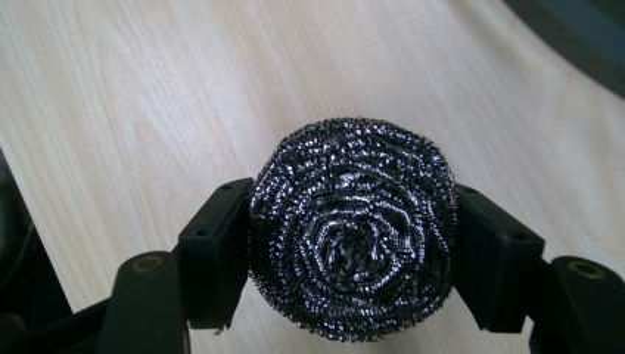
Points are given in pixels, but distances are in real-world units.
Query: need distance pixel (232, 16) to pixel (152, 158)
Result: 3.0 inches
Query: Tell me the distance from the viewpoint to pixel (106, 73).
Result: 6.0 inches
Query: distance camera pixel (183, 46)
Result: 5.9 inches
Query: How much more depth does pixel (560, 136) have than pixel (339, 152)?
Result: 2.8 inches
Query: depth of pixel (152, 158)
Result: 5.9 inches
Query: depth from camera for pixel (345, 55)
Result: 5.7 inches
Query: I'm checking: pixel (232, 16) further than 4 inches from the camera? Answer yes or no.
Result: yes
